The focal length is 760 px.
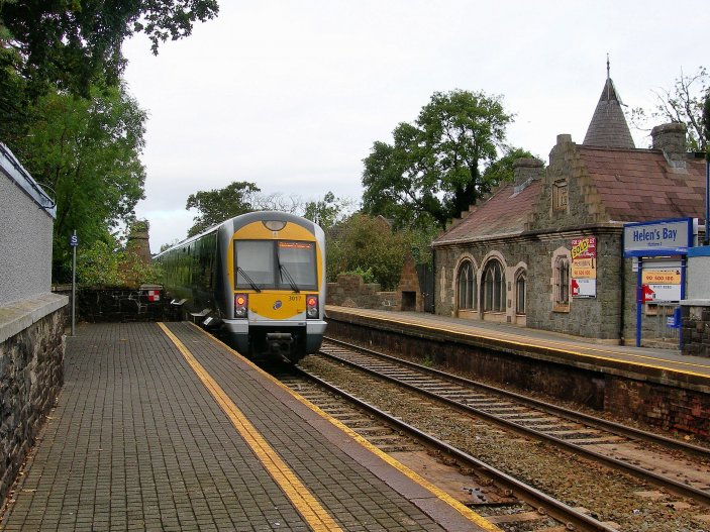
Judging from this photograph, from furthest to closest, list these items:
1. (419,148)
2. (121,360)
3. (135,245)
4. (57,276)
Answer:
(419,148) > (135,245) > (57,276) > (121,360)

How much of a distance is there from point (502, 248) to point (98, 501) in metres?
23.2

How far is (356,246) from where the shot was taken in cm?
4282

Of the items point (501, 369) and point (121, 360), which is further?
point (501, 369)

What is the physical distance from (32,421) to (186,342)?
969 cm

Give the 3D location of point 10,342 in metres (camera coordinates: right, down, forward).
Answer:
(-2.69, 0.60, 5.90)

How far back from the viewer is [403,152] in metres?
49.9

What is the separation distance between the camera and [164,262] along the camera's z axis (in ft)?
103

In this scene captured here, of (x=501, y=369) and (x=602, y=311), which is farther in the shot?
(x=602, y=311)

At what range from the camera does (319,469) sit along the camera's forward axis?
21.4ft

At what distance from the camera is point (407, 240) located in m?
44.1

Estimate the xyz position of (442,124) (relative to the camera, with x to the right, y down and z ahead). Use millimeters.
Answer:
(5701, -9182, 49606)

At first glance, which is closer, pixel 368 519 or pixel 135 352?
pixel 368 519

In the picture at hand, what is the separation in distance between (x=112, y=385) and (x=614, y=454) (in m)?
6.93

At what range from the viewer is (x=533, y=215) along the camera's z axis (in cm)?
2556

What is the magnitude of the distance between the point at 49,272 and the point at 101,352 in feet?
11.7

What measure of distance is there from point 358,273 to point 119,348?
27.1m

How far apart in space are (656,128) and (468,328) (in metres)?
10.3

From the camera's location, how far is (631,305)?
21.2 metres

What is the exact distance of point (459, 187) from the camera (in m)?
49.8

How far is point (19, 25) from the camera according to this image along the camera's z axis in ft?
48.0

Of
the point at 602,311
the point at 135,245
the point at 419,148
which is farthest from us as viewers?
the point at 419,148

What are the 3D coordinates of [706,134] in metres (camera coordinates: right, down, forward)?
(8.18, -3.06, 17.92)
